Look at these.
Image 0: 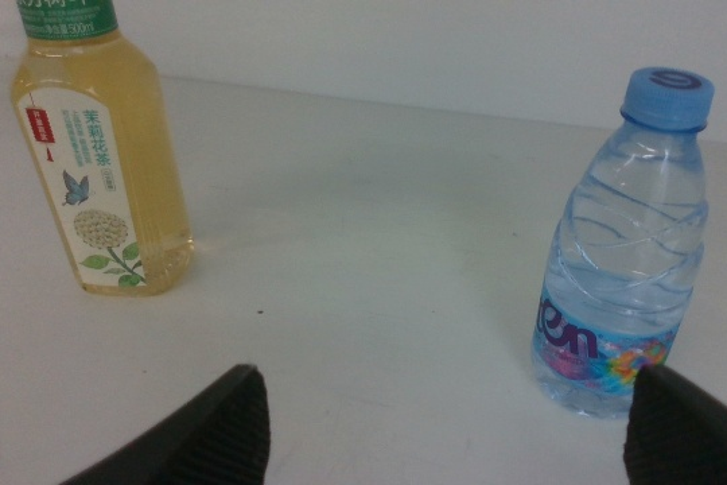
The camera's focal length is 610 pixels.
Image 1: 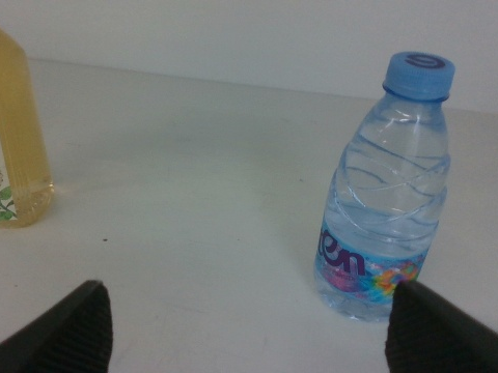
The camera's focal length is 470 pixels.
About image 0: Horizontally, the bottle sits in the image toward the right.
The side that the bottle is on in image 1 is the right.
